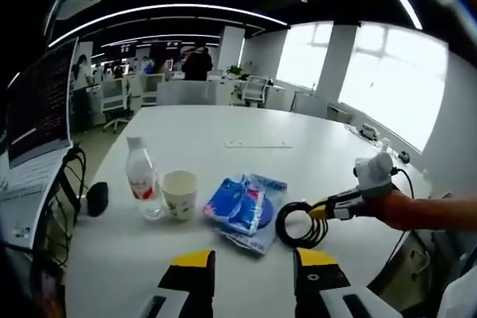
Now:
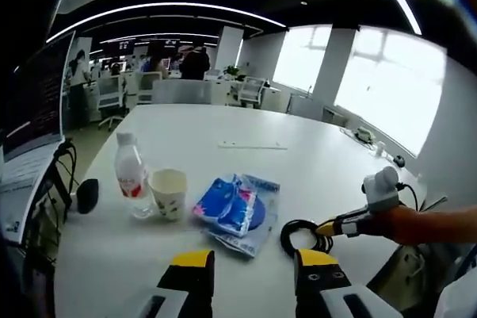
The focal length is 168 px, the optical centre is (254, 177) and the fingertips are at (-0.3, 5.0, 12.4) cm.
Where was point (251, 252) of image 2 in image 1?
[260, 249]
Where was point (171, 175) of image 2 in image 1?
[182, 177]
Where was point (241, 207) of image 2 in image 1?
[250, 206]
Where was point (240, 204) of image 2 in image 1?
[249, 204]
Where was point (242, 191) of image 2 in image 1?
[250, 191]
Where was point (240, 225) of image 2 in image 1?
[249, 224]
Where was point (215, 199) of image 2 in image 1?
[225, 199]
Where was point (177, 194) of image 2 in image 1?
[188, 195]
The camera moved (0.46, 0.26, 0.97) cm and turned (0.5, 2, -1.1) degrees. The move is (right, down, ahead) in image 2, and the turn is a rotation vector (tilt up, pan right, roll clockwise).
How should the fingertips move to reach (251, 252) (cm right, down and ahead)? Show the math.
Match in image 1: (260, 249)
Lens distortion: small
Without the rotation = (260, 249) rotated by (-0.5, -2, 1.1) degrees = (253, 251)
Disparity in x = 253 - 251 = 2 px, too small to triangulate
Estimated depth: about 26.1 cm
Right of the camera: about -0.6 cm
Down from the camera: about 12.4 cm
From the fingertips = (right, down, depth) - fingertips = (-0.6, 12.4, 26.1) - (-0.3, 5.0, 12.4) = (-0.3, 7.4, 13.7) cm
Between the fingers? no
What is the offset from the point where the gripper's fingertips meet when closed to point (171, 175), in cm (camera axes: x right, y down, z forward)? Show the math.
Match in image 1: (182, 177)
Lens distortion: small
Without the rotation = (182, 177) rotated by (-0.5, -2, 1.1) degrees = (175, 177)
Disparity in x = 175 - 171 = 4 px, too small to triangulate
Estimated depth: about 28.1 cm
Right of the camera: about -15.3 cm
Down from the camera: about -0.4 cm
From the fingertips = (right, down, depth) - fingertips = (-15.3, -0.4, 28.1) - (-0.3, 5.0, 12.4) = (-15.0, -5.4, 15.7) cm
Between the fingers? no
